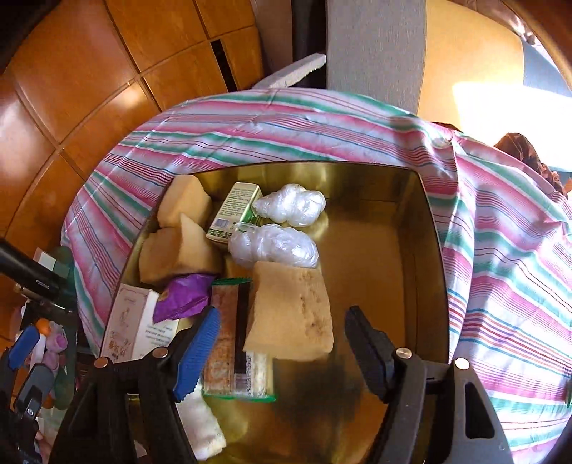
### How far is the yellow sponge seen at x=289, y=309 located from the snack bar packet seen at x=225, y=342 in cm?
I'd say 6.2 cm.

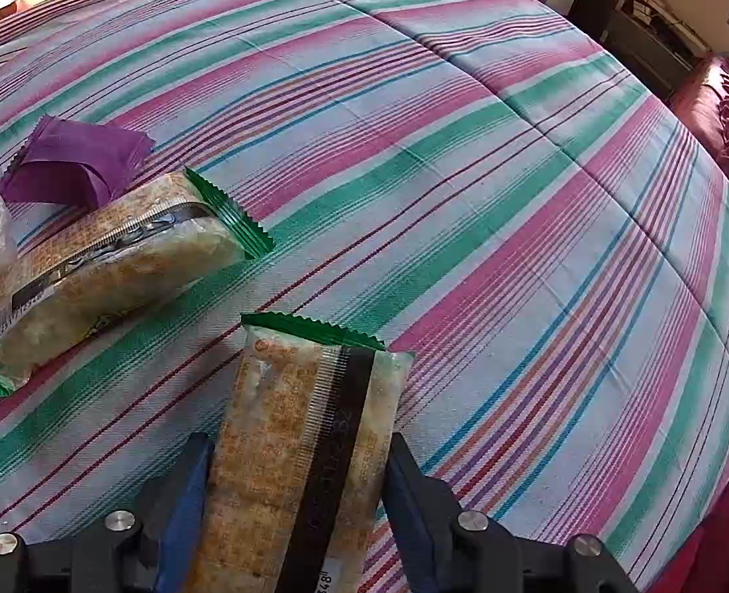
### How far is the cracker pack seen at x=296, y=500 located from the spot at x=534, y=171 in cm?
I'd say 19.3 cm.

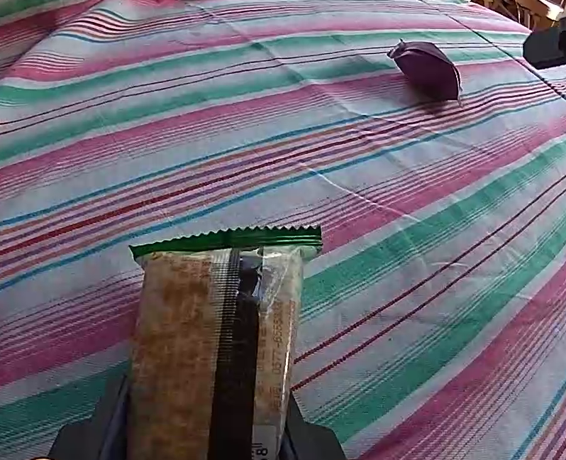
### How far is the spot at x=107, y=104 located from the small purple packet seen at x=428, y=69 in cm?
I'd say 21.1 cm.

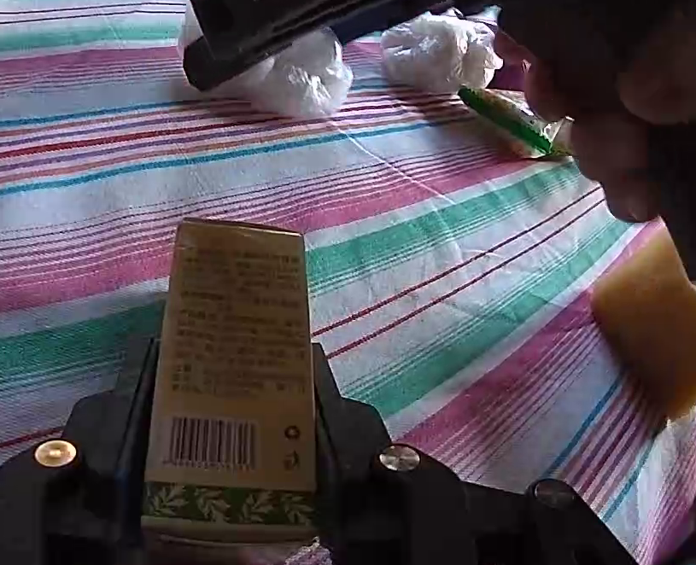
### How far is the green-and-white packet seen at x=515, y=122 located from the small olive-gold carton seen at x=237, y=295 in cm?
I'd say 20.7 cm.

